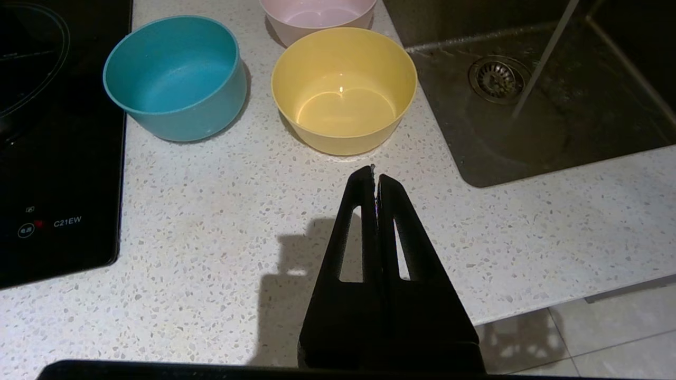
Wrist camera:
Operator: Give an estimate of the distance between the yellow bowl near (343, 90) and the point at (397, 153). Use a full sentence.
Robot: Measured point to point, the yellow bowl near (343, 90) and the point at (397, 153) are 8 cm apart.
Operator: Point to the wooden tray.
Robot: I don't see the wooden tray anywhere in the frame.
